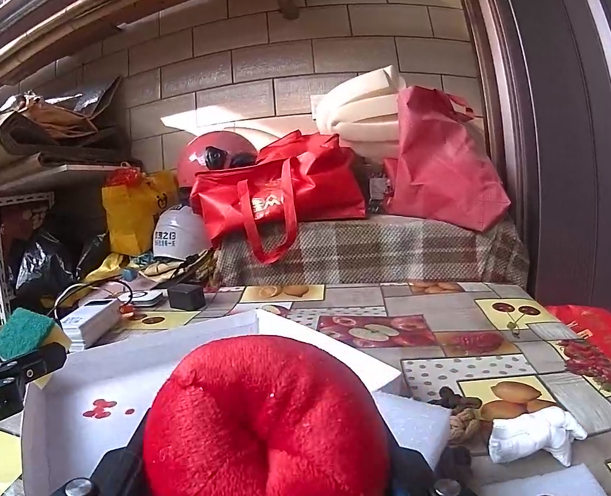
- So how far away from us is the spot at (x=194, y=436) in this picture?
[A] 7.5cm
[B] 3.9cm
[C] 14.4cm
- [A] 7.5cm
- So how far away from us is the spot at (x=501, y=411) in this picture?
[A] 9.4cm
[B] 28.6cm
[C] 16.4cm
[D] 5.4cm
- [B] 28.6cm
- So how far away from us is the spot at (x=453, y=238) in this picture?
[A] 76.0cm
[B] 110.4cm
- [A] 76.0cm
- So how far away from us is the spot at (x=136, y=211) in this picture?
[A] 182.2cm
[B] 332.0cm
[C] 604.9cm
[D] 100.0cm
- [D] 100.0cm
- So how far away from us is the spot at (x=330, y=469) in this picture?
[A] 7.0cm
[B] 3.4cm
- [A] 7.0cm
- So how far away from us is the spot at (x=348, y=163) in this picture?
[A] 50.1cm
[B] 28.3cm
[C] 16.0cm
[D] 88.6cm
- [D] 88.6cm
